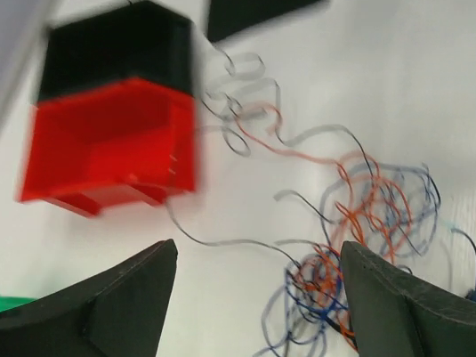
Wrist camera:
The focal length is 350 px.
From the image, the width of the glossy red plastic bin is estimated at 179 millimeters.
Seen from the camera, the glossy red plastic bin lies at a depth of 451 millimeters.
